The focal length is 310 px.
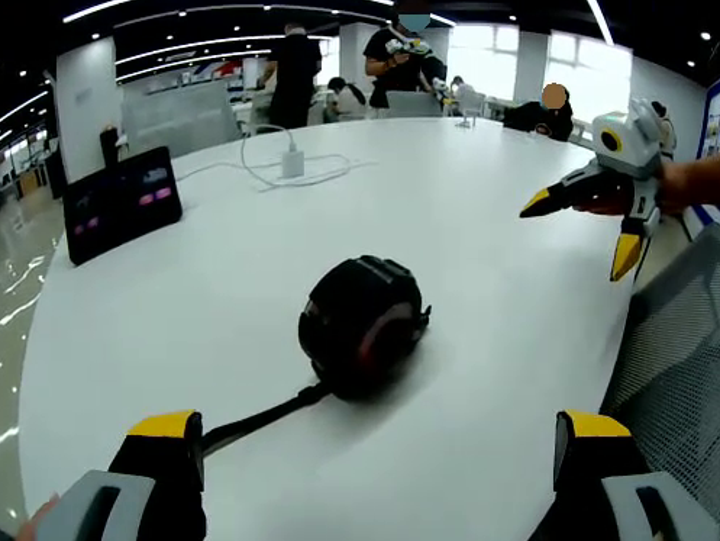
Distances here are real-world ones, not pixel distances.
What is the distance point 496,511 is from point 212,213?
535 mm

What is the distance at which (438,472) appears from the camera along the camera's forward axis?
15.9 centimetres

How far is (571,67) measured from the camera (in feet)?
11.72

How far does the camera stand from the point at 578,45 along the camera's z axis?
3.24 m

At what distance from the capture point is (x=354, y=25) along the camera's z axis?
5047 millimetres

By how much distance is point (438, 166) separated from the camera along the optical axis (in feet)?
2.28

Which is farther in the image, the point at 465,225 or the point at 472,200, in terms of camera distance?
the point at 472,200

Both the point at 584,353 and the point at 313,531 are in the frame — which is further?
the point at 584,353

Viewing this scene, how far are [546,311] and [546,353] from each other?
0.06 m

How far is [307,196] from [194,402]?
0.40 m

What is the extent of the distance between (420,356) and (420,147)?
2.553 feet

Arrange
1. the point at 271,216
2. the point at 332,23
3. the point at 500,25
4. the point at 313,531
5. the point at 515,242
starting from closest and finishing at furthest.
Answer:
1. the point at 313,531
2. the point at 515,242
3. the point at 271,216
4. the point at 500,25
5. the point at 332,23

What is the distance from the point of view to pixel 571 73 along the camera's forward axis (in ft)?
11.91

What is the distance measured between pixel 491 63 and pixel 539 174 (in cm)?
592.9

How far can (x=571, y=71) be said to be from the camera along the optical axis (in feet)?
11.86

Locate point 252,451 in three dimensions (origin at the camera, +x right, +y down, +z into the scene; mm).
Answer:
(-73, 118, 168)

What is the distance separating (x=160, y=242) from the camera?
1.323 ft

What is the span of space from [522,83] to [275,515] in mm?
6425

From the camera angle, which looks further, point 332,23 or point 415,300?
point 332,23

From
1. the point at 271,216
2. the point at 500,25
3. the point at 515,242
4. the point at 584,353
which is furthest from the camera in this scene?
the point at 500,25

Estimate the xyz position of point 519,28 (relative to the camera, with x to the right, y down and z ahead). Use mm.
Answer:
(2874, -4662, 3867)

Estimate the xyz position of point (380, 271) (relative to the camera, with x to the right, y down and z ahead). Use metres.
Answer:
(0.012, 0.001, 0.184)

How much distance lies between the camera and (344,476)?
158 mm
